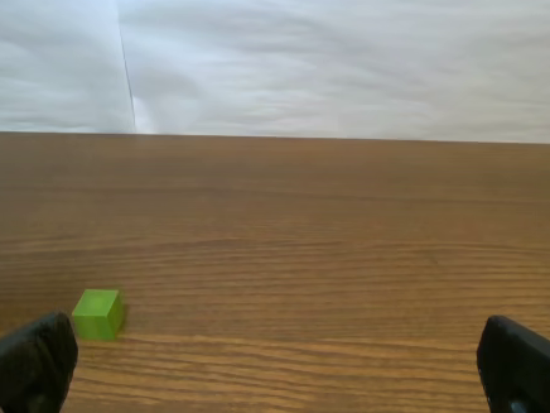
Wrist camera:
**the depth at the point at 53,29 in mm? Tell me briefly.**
Maybe 570 mm.

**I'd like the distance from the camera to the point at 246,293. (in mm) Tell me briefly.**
Around 356 mm.

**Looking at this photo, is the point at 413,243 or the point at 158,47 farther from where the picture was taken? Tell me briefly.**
The point at 158,47 is further.

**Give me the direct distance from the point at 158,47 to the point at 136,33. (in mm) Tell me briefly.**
Straight line: 33 mm.

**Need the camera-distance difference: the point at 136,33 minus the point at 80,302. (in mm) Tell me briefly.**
About 258 mm further away.

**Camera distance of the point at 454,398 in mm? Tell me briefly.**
Roughly 274 mm.

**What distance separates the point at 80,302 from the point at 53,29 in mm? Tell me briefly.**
Somewhere around 439 mm.

